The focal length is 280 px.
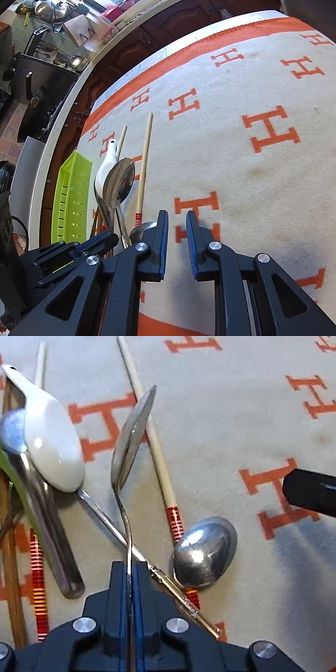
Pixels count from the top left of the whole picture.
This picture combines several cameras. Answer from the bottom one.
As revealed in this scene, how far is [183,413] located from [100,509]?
0.084 meters

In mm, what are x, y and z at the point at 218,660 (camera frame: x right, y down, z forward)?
(15, 42, 67)

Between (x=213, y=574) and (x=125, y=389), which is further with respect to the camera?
(x=125, y=389)

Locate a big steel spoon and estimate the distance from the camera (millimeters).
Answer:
[29, 486], 125 millimeters

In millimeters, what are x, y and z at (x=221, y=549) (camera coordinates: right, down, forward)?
(28, 24, 146)

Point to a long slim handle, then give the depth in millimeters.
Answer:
(125, 537), 147 millimeters

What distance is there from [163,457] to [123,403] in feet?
0.156

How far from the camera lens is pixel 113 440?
16.5 centimetres

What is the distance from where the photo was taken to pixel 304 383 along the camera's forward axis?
211 millimetres

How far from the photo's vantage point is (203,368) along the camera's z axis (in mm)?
197

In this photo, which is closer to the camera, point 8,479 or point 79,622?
point 79,622

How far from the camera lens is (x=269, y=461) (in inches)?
6.98

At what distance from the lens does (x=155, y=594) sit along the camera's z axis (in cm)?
9.8

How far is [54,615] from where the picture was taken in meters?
0.129

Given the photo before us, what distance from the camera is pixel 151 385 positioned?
7.21 inches

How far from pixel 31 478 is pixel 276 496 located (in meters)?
0.142

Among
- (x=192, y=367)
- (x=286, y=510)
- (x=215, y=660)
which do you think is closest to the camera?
(x=215, y=660)

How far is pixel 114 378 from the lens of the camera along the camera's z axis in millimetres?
181

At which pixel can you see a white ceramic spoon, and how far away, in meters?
[51, 446], 0.128 meters

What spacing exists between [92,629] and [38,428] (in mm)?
102

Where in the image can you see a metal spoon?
(131, 436)
